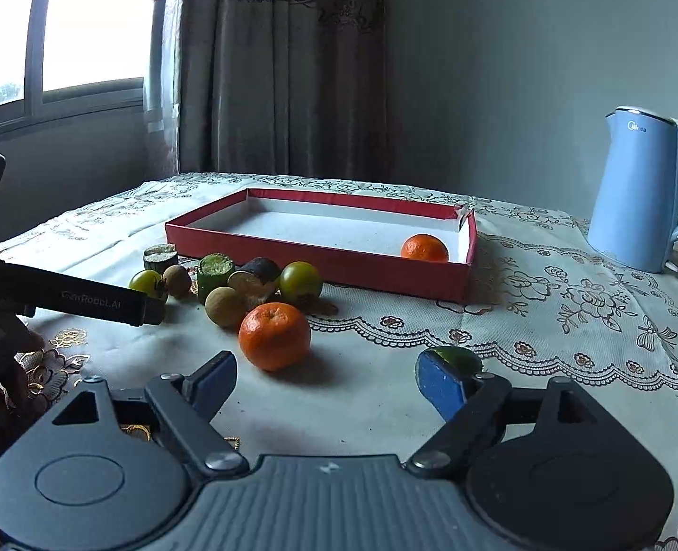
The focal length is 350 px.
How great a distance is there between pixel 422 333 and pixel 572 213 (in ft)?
3.151

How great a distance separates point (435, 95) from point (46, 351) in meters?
1.329

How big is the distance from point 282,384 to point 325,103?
46.68 inches

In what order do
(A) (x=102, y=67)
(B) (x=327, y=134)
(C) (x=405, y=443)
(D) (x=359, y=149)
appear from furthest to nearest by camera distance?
(D) (x=359, y=149) → (B) (x=327, y=134) → (A) (x=102, y=67) → (C) (x=405, y=443)

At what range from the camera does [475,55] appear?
98.7 cm

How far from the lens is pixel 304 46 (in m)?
0.933

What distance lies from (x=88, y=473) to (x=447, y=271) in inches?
10.63

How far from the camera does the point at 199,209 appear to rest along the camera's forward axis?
404mm

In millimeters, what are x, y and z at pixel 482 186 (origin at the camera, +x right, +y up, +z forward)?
(499, 307, 1133)

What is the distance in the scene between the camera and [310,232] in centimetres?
42.4

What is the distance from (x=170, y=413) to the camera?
72 millimetres

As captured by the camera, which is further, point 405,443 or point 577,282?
point 577,282

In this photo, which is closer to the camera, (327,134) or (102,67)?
(102,67)

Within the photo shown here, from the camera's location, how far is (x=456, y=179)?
3.929 ft

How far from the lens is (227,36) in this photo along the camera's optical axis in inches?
29.41

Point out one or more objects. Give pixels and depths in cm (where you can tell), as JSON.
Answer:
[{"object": "embroidered tablecloth", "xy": [568, 326], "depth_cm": 25.5}, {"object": "green cut cylinder", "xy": [213, 273], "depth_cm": 26.6}, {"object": "shallow red box", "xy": [379, 272], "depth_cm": 29.2}, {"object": "light blue kettle", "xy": [638, 192]}]

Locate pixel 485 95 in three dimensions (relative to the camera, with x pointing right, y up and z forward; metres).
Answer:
(0.502, 0.605, 1.017)

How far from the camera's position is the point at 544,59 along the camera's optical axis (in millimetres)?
821
